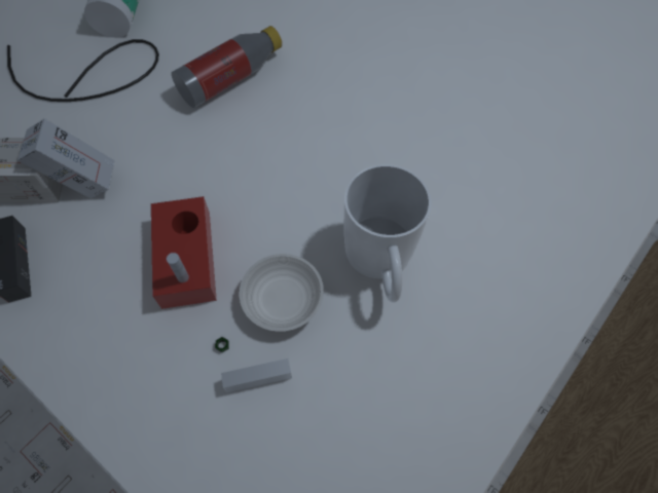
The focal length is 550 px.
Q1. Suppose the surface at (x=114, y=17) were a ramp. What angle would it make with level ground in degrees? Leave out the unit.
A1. 90

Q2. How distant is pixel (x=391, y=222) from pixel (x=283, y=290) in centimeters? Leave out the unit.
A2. 14.0

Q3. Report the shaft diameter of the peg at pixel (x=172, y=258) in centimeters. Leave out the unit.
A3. 1.1

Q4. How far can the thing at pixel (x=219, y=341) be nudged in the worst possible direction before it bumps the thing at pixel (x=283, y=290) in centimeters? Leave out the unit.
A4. 3.0

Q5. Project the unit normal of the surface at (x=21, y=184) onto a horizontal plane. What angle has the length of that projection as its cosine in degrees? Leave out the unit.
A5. 0

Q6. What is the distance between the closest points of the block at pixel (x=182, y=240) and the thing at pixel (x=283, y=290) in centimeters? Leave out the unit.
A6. 2.6

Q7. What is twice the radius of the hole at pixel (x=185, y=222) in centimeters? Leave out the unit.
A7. 2.8

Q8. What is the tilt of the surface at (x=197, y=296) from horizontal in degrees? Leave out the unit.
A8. 90

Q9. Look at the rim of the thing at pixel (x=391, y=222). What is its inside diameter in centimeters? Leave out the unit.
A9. 7.5

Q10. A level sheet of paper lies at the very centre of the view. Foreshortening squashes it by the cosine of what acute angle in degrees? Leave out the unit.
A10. 28

